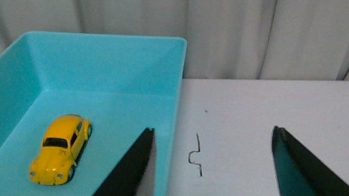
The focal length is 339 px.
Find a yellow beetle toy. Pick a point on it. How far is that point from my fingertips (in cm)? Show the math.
Where the fingertips would meet: at (207, 129), depth ≈ 10.2 cm
Yellow beetle toy: at (61, 149), depth ≈ 38.4 cm
Ahead = object depth − fingertip depth = 38.4 − 10.2 = 28.2 cm
Right of the fingertips ≈ -14.2 cm
Down from the fingertips ≈ 8.2 cm
Straight-line distance = √(ahead² + right² + down²) = √(28.2² + (-14.2)² + 8.2²) = 32.6 cm
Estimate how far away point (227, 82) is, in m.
0.57
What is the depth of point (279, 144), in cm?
9.5
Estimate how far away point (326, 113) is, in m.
0.51
